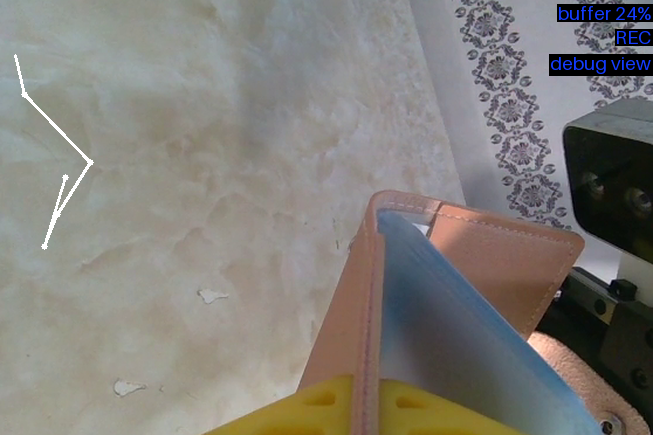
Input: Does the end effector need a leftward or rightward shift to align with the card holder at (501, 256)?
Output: right
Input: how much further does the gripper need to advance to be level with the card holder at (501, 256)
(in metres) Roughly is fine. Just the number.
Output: 0.08
